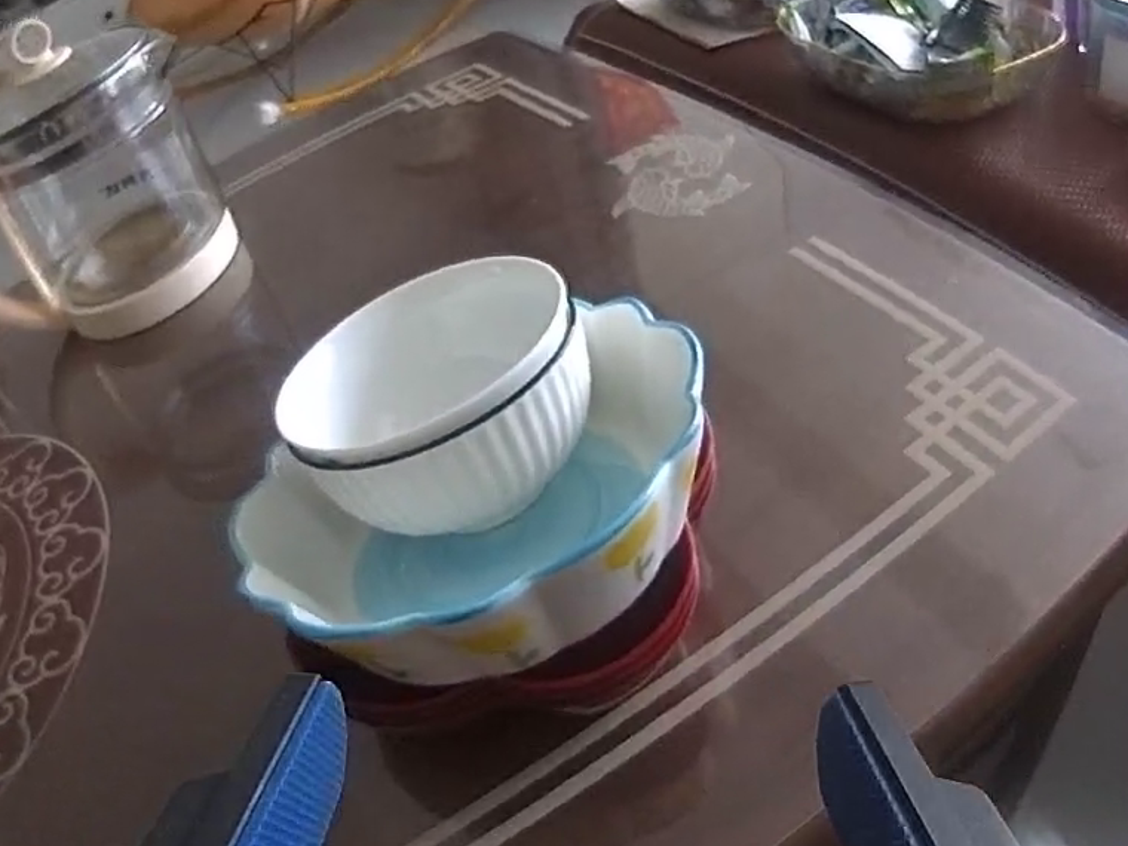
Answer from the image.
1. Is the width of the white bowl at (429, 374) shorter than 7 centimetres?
no
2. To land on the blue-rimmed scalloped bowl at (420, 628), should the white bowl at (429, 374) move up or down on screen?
down
